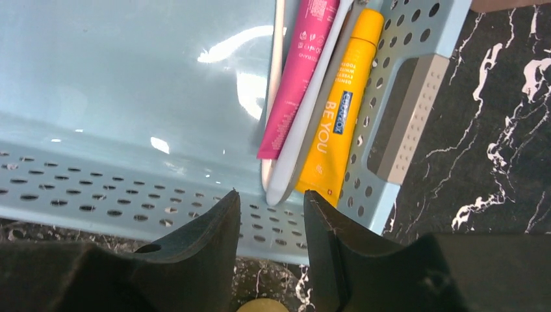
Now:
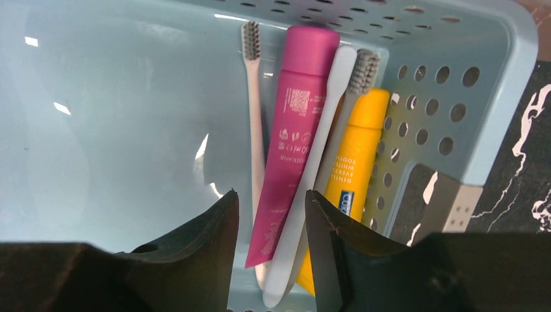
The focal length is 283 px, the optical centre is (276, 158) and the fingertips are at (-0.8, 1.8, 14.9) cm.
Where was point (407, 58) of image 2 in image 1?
out of view
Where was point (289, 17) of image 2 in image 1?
out of view
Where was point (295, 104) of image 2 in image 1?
[314, 11]
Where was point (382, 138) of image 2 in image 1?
[376, 54]
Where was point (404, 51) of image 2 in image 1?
out of view
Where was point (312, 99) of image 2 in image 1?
[328, 8]
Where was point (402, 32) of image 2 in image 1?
out of view
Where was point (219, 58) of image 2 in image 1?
out of view
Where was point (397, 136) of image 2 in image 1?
[388, 48]
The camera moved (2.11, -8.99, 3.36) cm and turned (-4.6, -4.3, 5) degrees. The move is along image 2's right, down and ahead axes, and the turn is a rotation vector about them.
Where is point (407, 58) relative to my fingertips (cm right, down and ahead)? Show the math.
In image 1: out of view, so can't triangulate
Depth by eye ≈ 15.2 cm
Right of the camera ≈ 7.2 cm
Down from the camera ≈ -5.4 cm
From the fingertips = (right, down, depth) − fingertips = (7.2, -5.4, 15.2) − (-0.8, 1.8, 14.9) = (8.0, -7.2, 0.3) cm
Would the fingertips close on that exact spot? no
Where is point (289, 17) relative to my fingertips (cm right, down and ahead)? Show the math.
In image 1: out of view, so can't triangulate
Depth by eye ≈ 14.5 cm
Right of the camera = (x − centre x) × depth ÷ focal length = (289 − 276) × 14.5 ÷ 283 = 0.7 cm
Down from the camera = (y − centre y) × depth ÷ focal length = (17 − 158) × 14.5 ÷ 283 = -7.2 cm
From the fingertips = (right, down, depth) − fingertips = (0.7, -7.2, 14.5) − (-0.8, 1.8, 14.9) = (1.5, -9.0, -0.4) cm
Would the fingertips close on that exact spot? no
